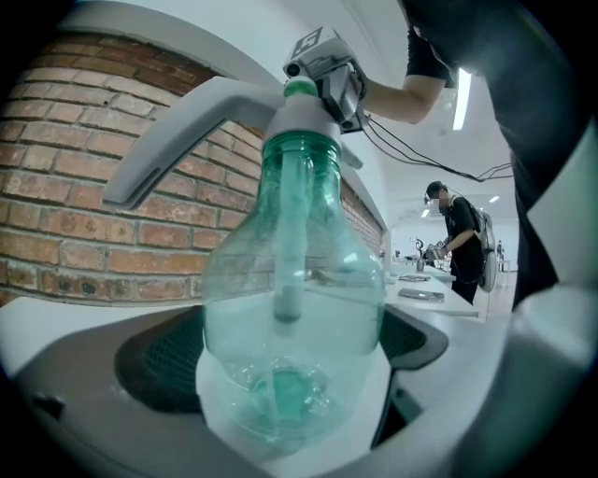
The camera's distance to the surface at 172,287 comes out to 24 centimeters.
In the real scene, the surface at 319,125 and the surface at 348,328 are separated by 13 centimeters, point to point.
The nearer to the camera, of the surface at 365,118 and the surface at 284,139, is the surface at 284,139.
Of the two, the surface at 319,125 and the surface at 242,179, the farther is the surface at 242,179.
Along the camera's viewing axis, the surface at 244,174 is 39 centimeters out.
The surface at 348,328 has a depth from the camera of 7 centimeters.
The real-world distance between the surface at 284,139 and the surface at 244,174 is approximately 37 centimeters.
